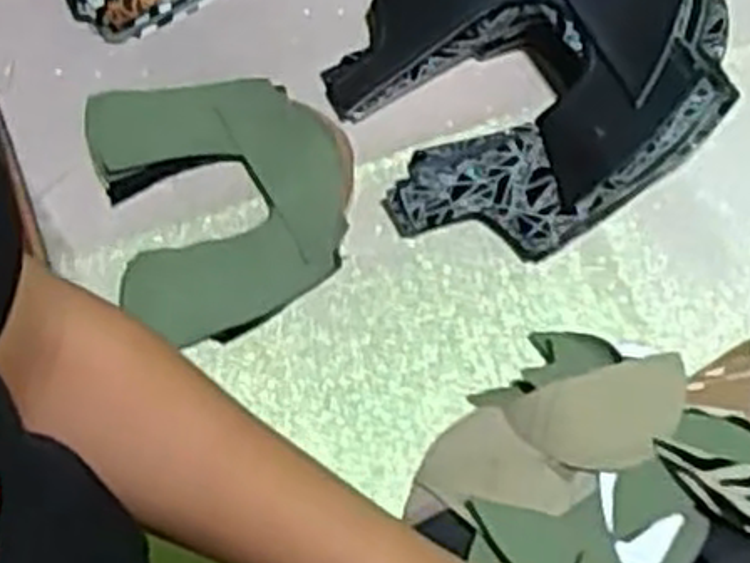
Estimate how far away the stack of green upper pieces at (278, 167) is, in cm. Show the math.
Edges: (88, 151), (353, 151)
Actual size ≈ 15.8 cm
Size in the image = 353 - 88 = 265 px
Focal length ≈ 1120 px
Depth = focal length · actual size / size in the image = 1120 · 15.8 / 265 = 66.8 cm
